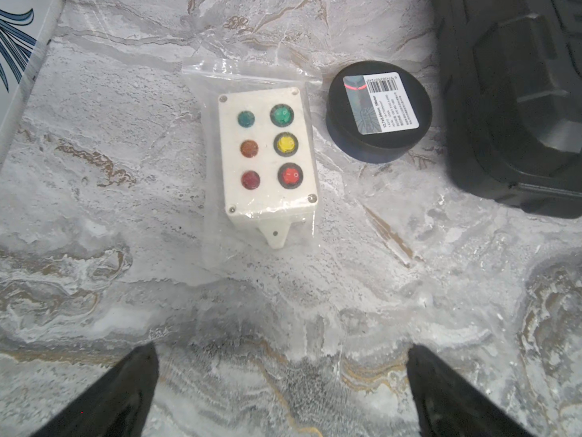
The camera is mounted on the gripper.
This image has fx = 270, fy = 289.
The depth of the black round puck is 21 centimetres.
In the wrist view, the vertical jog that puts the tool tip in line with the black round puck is 6 centimetres up.
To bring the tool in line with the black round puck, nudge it right.
